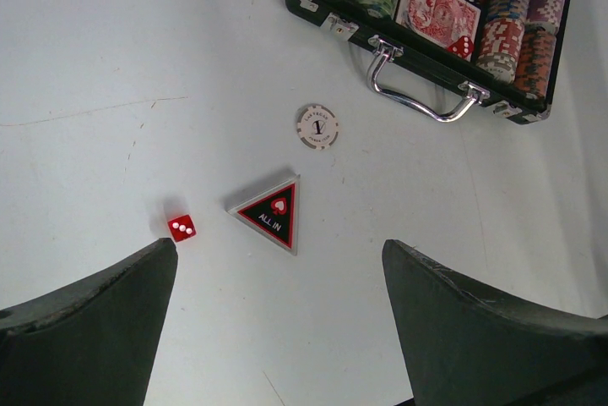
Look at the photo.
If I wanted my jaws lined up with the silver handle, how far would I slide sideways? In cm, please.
9.9 centimeters right

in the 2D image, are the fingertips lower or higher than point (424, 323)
Higher

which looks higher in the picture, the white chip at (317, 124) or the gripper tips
The white chip at (317, 124)

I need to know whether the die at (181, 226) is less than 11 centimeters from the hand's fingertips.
No

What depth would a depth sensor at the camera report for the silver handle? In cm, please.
32.5 centimeters

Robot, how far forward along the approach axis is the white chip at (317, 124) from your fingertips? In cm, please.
18.4 centimeters

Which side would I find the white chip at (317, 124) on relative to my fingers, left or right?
Right

